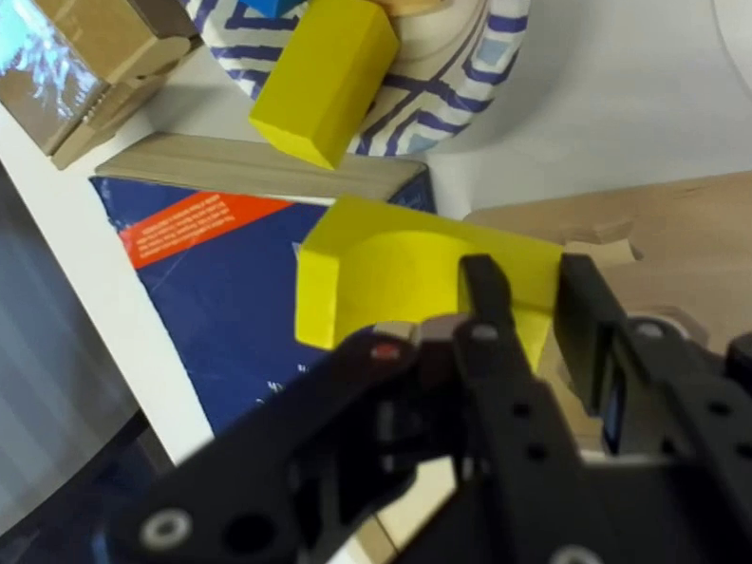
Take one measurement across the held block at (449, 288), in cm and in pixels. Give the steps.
Real span ≈ 6.4 cm
Edges: (297, 267), (554, 304)
Span in the image = √((554 − 297)² + (304 − 267)²) = 260 px
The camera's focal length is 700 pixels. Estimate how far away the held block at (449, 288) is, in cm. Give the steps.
Distance = focal length × real span / span in the image = 700 × 6.4 / 260 = 17.2 cm
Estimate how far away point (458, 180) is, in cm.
30.8
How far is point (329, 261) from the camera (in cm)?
17.2
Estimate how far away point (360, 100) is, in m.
0.273
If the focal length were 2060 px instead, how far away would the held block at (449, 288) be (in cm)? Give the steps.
Distance = focal length × real span / span in the image = 2060 × 6.4 / 260 = 50.7 cm
